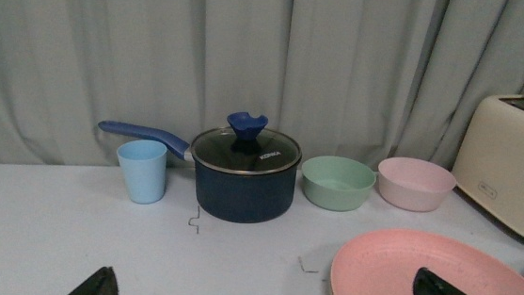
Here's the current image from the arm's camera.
* **lens-to-pink plate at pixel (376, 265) distance:** 46.7 centimetres
* **the pink plate offset left or right of the fingertips:** 18.4 centimetres to the right
